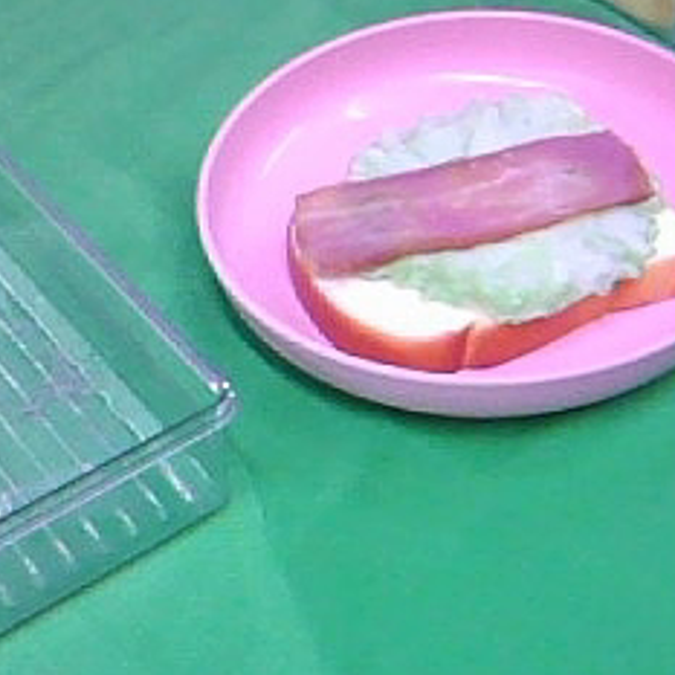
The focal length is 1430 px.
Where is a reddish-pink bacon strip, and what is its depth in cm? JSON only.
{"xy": [360, 224], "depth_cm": 50.8}
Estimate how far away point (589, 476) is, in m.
0.47
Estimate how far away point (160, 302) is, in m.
0.53
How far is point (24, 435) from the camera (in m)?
0.49
